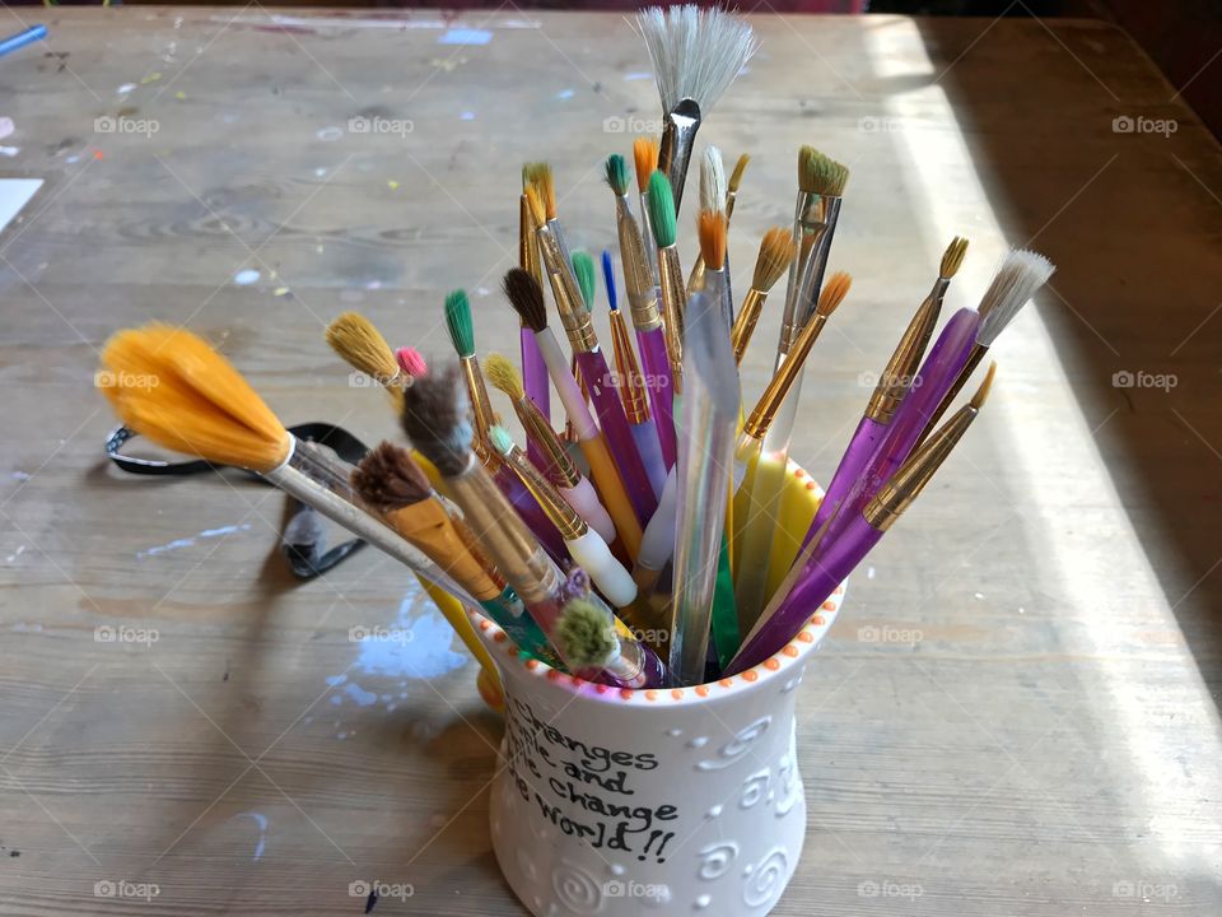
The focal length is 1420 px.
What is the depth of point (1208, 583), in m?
0.571
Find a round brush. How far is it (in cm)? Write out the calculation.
Location: (550, 448)
Edges: (489, 354), (611, 541)
Size in the image = √((611 − 489)² + (541 − 354)²) = 223 px
True size ≈ 6.5 cm
Depth = focal length × true size ÷ size in the image = 1420 × 6.5 ÷ 223 = 41.4 cm
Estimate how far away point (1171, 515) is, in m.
0.601
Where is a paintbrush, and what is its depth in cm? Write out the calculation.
Location: (700, 479)
Edges: (689, 682), (723, 215)
Size in the image = √((723 − 689)² + (682 − 215)²) = 468 px
True size ≈ 11.7 cm
Depth = focal length × true size ÷ size in the image = 1420 × 11.7 ÷ 468 = 35.5 cm
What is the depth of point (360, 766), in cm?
52.0
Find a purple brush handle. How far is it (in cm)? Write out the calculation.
Location: (924, 395)
Edges: (866, 497), (975, 311)
Size in the image = √((975 − 866)² + (497 − 311)²) = 216 px
True size ≈ 6.0 cm
Depth = focal length × true size ÷ size in the image = 1420 × 6.0 ÷ 216 = 39.4 cm
